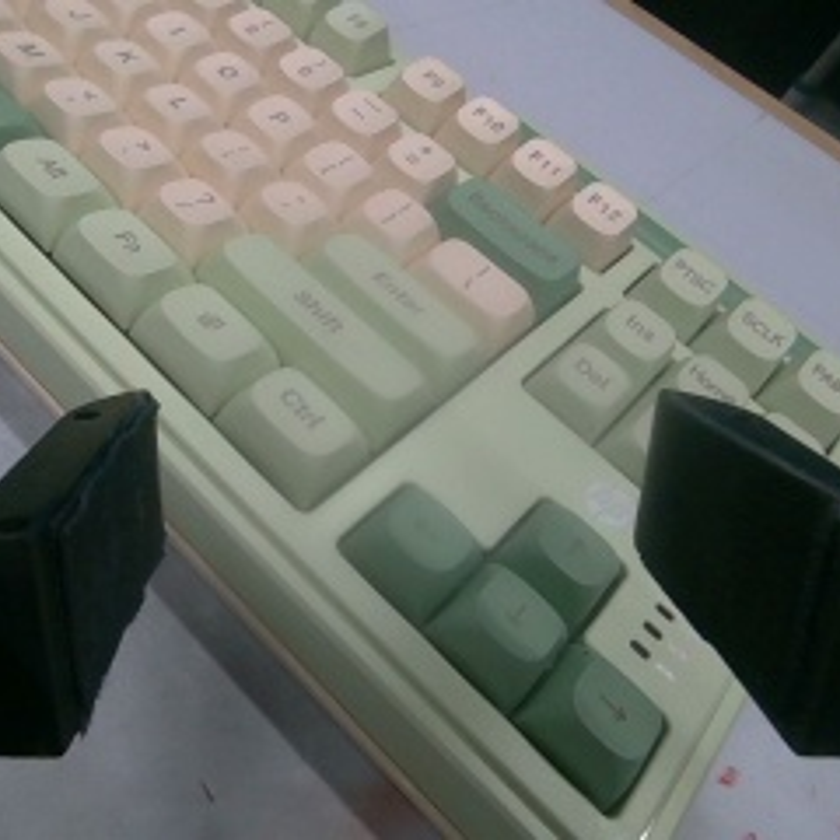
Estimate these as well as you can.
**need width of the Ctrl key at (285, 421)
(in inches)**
About 0.9 inches

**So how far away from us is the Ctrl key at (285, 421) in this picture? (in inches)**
About 5.0 inches

